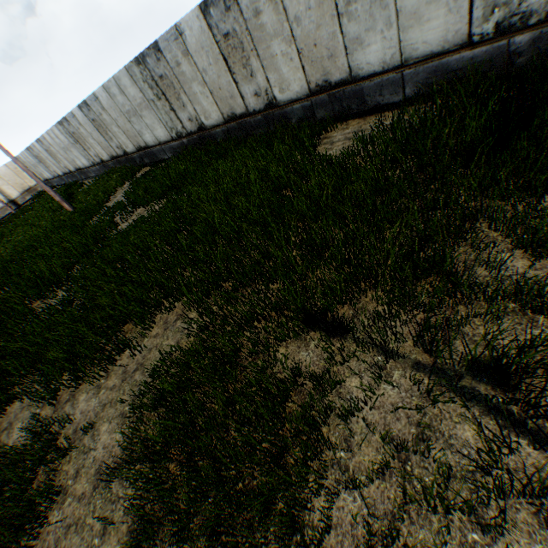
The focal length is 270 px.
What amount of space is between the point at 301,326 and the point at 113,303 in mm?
4444

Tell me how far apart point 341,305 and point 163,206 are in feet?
21.9

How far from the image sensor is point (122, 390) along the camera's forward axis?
4.29 metres

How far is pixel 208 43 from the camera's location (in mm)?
8039

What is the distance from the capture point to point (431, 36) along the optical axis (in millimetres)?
5500

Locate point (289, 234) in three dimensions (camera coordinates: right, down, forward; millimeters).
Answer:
(283, -712, 4902)

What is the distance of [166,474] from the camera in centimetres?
295

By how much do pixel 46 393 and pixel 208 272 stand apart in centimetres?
338

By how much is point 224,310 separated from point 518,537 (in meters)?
3.83

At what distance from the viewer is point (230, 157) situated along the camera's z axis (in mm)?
8992

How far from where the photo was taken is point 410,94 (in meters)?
6.39

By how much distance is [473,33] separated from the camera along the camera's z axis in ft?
17.0

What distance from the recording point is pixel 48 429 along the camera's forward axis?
4.27 metres

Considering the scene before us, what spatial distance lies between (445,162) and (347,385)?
137 inches

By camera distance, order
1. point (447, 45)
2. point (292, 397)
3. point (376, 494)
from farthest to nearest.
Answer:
point (447, 45), point (292, 397), point (376, 494)

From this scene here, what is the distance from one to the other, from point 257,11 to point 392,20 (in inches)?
131

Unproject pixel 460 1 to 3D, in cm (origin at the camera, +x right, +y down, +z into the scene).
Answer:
(337, -494, 496)

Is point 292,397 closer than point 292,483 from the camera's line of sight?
No

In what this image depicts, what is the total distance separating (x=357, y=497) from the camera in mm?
2279

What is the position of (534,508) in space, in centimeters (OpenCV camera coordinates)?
(177, 159, 186)

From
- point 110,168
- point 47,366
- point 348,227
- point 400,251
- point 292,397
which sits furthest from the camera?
point 110,168

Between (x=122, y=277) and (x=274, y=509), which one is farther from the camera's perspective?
(x=122, y=277)

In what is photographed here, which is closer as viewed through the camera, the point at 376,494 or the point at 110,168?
the point at 376,494
